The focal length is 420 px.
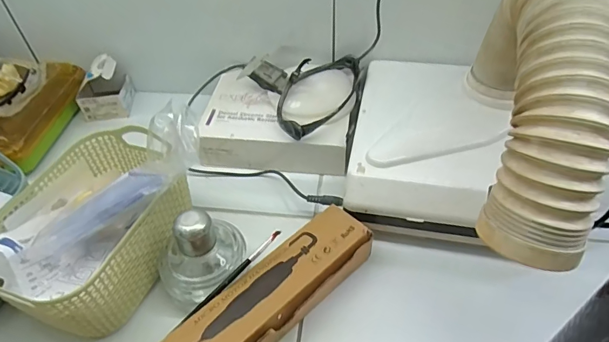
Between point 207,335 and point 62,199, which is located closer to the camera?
point 207,335

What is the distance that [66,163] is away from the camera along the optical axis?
39.1 cm

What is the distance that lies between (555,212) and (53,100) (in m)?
0.540

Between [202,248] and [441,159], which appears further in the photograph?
[441,159]

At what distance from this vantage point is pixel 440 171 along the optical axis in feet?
1.208

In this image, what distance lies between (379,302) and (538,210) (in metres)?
0.171

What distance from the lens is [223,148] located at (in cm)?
46.2

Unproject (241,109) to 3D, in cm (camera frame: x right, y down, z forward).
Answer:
(-7.2, -7.1, 48.1)

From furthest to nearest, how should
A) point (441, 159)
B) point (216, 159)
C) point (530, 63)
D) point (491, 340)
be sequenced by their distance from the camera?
point (216, 159) > point (441, 159) > point (491, 340) > point (530, 63)

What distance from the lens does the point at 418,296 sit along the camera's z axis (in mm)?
372

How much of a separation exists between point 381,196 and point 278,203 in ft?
0.473

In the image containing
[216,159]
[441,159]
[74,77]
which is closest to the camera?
[441,159]

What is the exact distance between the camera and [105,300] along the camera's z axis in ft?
1.035

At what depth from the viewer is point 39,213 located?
1.218 feet

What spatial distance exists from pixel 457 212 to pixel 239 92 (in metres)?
0.281

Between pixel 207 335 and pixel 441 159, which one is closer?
pixel 207 335

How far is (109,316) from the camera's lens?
328 mm

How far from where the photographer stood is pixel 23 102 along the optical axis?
0.487 metres

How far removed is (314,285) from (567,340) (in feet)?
0.576

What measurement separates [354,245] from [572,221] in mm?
165

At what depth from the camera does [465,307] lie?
36.1cm

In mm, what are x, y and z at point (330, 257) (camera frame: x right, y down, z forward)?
(21, 72, 350)

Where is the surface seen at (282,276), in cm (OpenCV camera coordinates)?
(-1.8, 8.5, 34.0)
